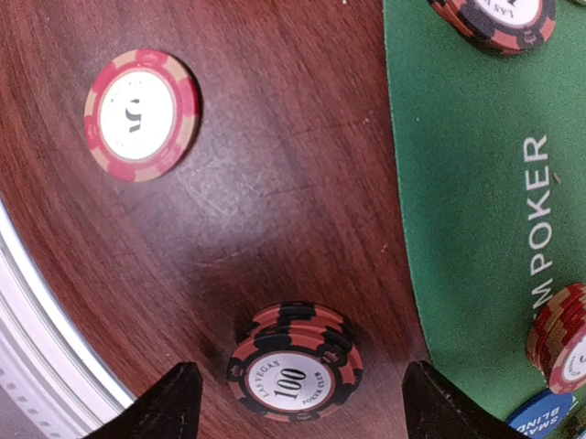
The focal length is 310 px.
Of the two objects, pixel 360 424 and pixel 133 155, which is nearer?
pixel 133 155

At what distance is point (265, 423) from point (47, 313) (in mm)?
108

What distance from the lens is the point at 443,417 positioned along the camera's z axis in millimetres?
65

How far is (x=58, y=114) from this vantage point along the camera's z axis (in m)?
0.081

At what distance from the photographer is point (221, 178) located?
8.5 cm

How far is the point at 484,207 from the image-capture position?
81 mm

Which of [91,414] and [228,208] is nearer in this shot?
[228,208]

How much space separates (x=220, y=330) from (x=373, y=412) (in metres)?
0.069

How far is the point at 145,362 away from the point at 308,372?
68 millimetres

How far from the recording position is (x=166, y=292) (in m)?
0.095

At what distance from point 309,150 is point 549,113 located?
0.078 meters

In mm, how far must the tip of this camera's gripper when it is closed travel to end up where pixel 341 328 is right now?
24

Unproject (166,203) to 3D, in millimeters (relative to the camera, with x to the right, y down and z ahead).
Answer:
(-39, -4, 87)

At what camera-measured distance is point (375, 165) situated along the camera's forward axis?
0.268 feet

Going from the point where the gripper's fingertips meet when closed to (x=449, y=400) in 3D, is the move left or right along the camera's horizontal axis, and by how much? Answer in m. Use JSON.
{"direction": "right", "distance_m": 0.038}

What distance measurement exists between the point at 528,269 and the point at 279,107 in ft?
0.315

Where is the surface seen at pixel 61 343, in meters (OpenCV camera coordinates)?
(-0.109, 0.058, 0.106)

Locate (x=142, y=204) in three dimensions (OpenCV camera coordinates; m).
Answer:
(-0.048, -0.004, 0.088)

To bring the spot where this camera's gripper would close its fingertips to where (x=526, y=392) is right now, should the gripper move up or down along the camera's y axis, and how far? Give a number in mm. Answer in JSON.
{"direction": "down", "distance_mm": 26}

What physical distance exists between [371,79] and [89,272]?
0.114m

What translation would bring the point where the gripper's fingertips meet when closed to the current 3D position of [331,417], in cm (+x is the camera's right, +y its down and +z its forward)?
(1.2, 2.6, 1.5)

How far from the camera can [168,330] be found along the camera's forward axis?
99 mm

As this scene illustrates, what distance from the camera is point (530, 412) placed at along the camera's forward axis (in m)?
0.098

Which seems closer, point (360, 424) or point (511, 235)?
point (511, 235)

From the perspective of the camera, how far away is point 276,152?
82mm
